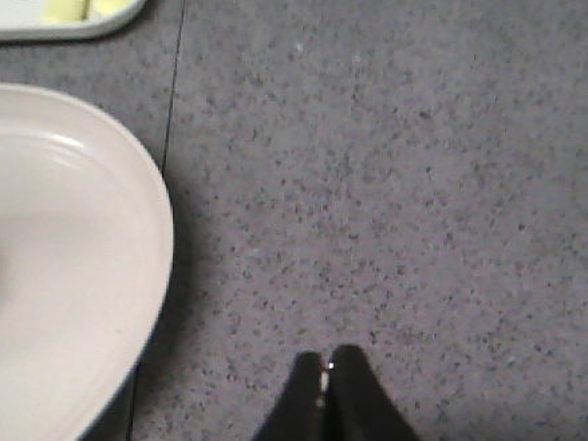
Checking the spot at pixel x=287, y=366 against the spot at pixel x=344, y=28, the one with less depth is the spot at pixel x=287, y=366.
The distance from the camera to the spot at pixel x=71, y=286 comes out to 278 millimetres.
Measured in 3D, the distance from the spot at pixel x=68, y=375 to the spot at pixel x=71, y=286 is 39 millimetres.
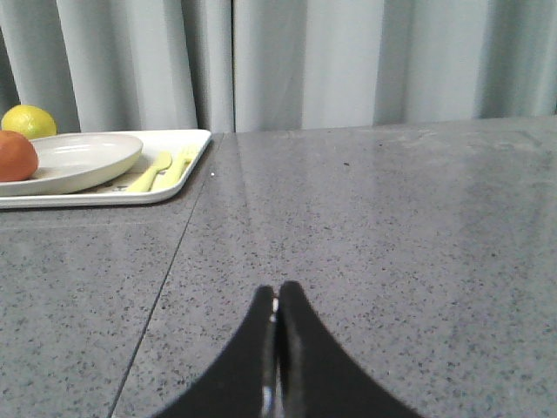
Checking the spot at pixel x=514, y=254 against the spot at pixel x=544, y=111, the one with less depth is the spot at pixel x=514, y=254.
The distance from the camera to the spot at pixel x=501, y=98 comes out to 726 millimetres.
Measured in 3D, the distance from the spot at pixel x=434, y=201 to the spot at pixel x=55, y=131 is 544 millimetres.
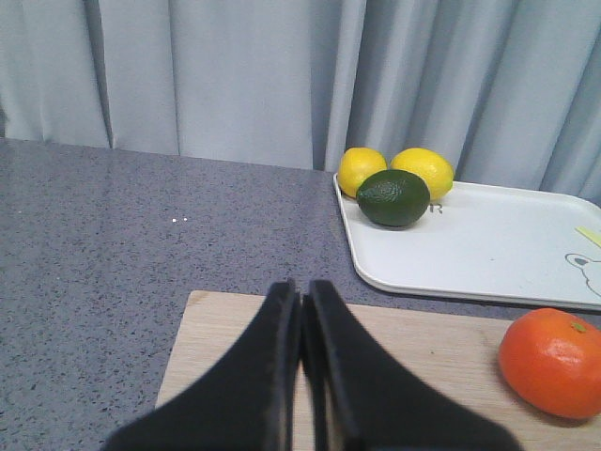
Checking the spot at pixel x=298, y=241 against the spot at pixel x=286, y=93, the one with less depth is the spot at pixel x=298, y=241.
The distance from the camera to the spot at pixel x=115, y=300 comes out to 366 millimetres.
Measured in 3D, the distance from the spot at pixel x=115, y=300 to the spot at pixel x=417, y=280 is 271 millimetres.
